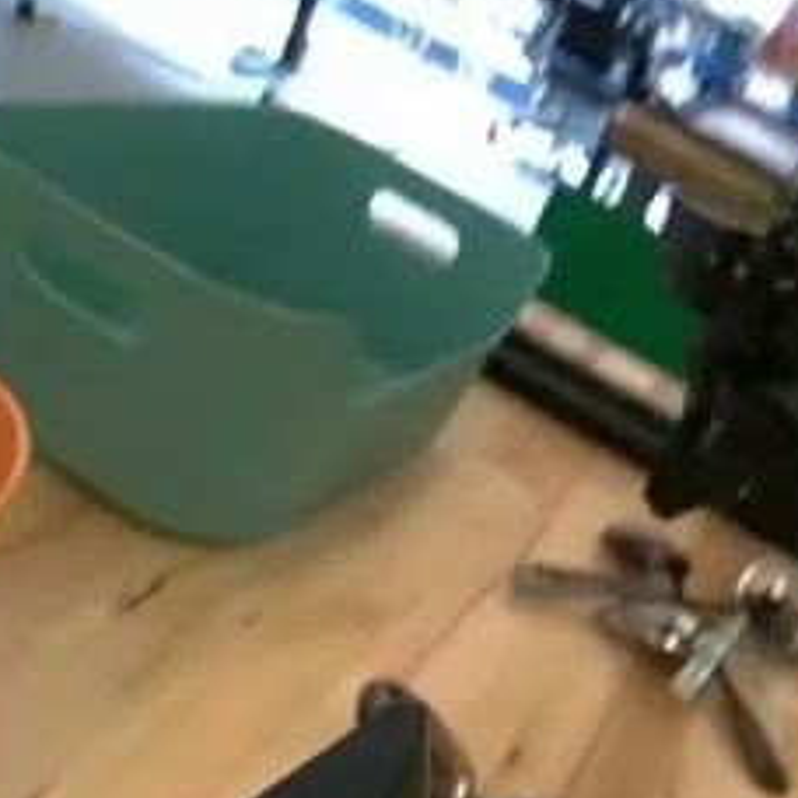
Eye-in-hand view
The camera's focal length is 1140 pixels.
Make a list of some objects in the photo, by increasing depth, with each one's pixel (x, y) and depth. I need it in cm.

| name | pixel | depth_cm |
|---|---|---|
| metal spoon | [673, 631] | 55.9 |
| metal spoon | [533, 579] | 56.1 |

